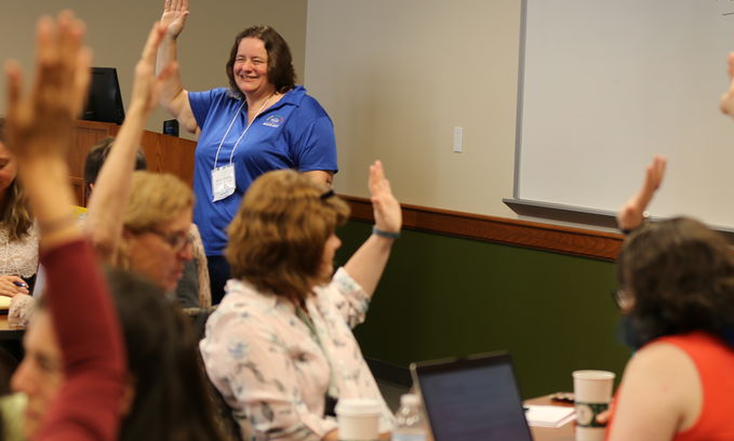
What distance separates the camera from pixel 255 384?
2.97 meters

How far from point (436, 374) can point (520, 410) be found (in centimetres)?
29

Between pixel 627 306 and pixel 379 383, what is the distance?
183 inches

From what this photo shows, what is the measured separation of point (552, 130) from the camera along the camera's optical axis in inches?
234

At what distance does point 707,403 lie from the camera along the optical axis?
227 cm

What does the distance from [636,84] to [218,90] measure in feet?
6.21

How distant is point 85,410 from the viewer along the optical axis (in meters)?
1.40

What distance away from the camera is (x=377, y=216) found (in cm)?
361

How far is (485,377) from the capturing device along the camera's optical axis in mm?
2751

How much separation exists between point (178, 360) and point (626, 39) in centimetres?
419

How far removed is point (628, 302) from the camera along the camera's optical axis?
2446 millimetres

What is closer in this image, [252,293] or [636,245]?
[636,245]

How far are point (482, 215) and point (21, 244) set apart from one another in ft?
8.18

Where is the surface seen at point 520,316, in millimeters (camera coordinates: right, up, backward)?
(763, -476, -6192)

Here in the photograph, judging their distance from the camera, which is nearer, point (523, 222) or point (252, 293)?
point (252, 293)

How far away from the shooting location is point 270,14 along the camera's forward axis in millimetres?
7737

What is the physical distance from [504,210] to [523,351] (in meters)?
0.72

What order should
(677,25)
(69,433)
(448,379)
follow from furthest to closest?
1. (677,25)
2. (448,379)
3. (69,433)

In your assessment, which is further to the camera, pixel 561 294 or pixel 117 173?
pixel 561 294

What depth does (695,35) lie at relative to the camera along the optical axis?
209 inches

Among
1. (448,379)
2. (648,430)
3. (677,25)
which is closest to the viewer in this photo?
(648,430)

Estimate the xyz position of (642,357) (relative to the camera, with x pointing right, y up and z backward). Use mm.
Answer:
(511, -254, -2300)

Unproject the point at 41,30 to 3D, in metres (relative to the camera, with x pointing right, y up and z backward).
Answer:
(-0.34, 0.20, -1.34)
